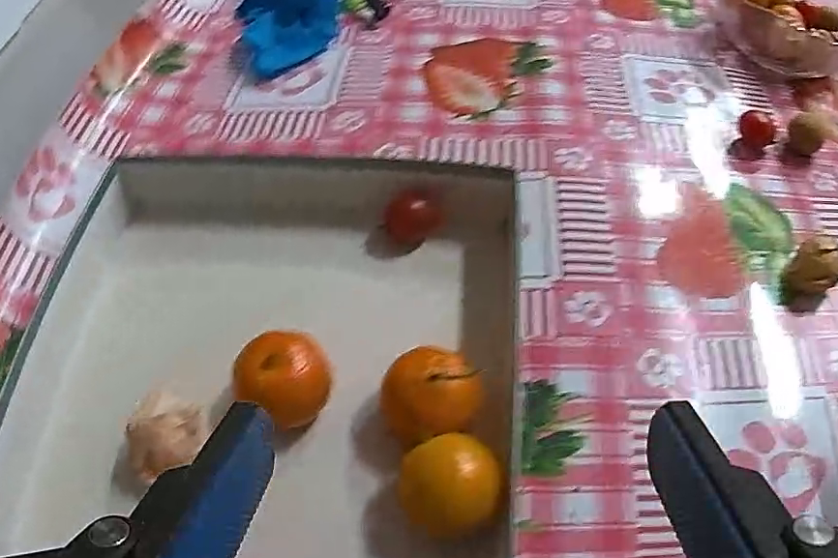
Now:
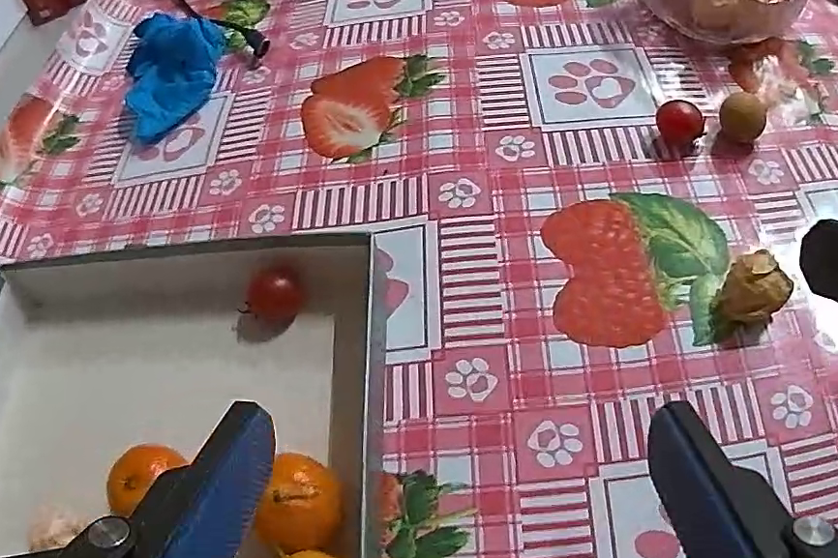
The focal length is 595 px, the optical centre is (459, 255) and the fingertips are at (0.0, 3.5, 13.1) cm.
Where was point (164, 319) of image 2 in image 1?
[283, 230]
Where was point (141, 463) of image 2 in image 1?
[279, 346]
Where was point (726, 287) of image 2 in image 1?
[794, 262]
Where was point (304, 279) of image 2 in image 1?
[441, 206]
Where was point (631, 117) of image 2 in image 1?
[713, 121]
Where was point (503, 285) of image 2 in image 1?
[613, 236]
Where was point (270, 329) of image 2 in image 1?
[399, 247]
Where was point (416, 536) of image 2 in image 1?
[538, 437]
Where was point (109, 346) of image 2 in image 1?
[224, 248]
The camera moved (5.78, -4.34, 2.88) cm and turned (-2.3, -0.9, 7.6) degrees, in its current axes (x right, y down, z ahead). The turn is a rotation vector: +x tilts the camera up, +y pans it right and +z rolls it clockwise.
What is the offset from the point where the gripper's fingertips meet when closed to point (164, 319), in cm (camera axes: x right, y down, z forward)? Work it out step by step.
Same point in image 1: (283, 230)
Lens distortion: too large to triangulate
Depth by eye ≈ 25.5 cm
Right of the camera ≈ -13.9 cm
Down from the camera ≈ 3.0 cm
From the fingertips = (right, down, depth) − fingertips = (-13.9, 3.0, 25.5) − (0.0, 3.5, 13.1) = (-13.9, -0.5, 12.4) cm
Between the fingers? no
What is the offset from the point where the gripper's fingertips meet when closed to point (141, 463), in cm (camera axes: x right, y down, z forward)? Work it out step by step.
Same point in image 1: (279, 346)
Lens distortion: too large to triangulate
Depth by eye ≈ 18.2 cm
Right of the camera ≈ -11.4 cm
Down from the camera ≈ 7.5 cm
From the fingertips = (right, down, depth) − fingertips = (-11.4, 7.5, 18.2) − (0.0, 3.5, 13.1) = (-11.4, 4.0, 5.1) cm
Between the fingers? no
